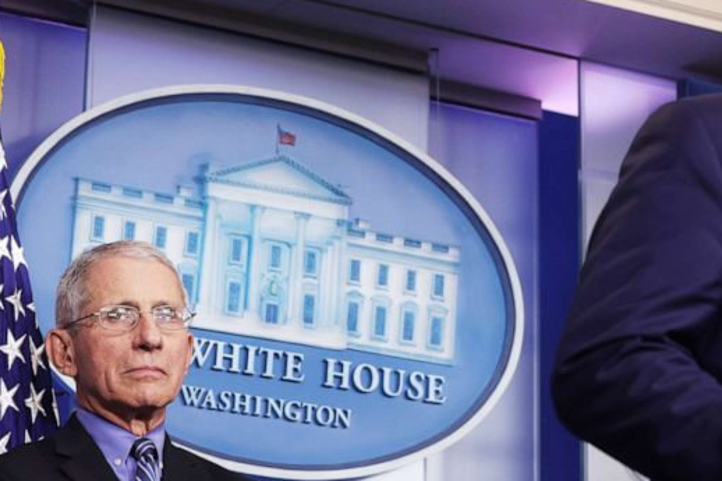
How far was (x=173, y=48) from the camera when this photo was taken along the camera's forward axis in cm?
509

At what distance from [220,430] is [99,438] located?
1.35m

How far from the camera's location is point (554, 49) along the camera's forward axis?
18.3 ft

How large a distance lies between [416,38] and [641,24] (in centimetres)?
68

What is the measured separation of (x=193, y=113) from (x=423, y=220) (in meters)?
0.73

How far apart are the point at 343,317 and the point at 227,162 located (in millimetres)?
539

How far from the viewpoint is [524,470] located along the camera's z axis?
5.21 metres

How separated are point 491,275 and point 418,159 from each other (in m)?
0.39

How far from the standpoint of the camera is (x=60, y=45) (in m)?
5.07

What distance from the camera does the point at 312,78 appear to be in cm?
526

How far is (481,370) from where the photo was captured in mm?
5047

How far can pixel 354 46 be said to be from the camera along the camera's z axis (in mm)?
5340

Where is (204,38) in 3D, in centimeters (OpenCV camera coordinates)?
(-45, -58, 516)

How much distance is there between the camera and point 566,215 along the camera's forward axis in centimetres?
549

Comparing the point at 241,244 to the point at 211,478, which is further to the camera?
the point at 241,244

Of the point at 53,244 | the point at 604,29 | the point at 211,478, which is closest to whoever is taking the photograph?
the point at 211,478

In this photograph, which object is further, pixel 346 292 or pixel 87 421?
pixel 346 292

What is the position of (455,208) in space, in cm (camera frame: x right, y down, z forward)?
(27, -9, 519)

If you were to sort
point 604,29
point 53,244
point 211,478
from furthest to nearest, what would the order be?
point 604,29 > point 53,244 > point 211,478

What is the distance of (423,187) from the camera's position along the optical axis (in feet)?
17.0

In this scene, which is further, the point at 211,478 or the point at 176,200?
the point at 176,200

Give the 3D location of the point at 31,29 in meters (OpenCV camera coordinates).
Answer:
(-0.93, -0.59, 5.05)

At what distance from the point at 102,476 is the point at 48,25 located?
2186 millimetres
